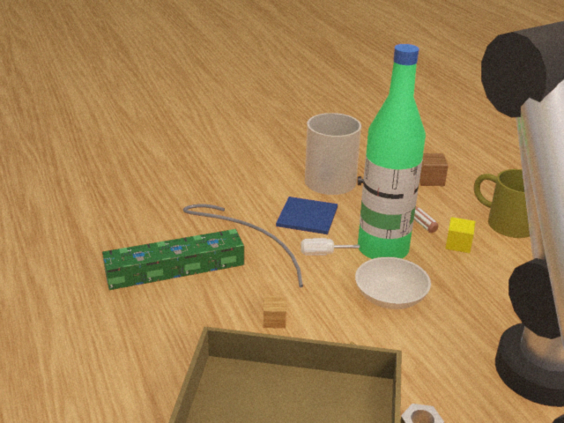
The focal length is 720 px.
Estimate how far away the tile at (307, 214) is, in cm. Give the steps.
True size ≈ 8.0 cm
Opposite edges: (282, 211), (333, 219)
Apparent size = √((333 - 282)² + (219 - 211)²) = 52 px
Distance from the camera = focal length · true size / apparent size = 720 · 8.0 / 52 = 110.8 cm
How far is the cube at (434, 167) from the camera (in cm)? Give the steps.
True size ≈ 5.3 cm
Opposite edges: (434, 153), (434, 185)
Apparent size = 185 - 153 = 32 px
Distance from the camera = focal length · true size / apparent size = 720 · 5.3 / 32 = 119.2 cm
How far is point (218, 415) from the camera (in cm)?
77.2
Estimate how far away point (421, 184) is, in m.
1.199
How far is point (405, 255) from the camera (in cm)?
102.9
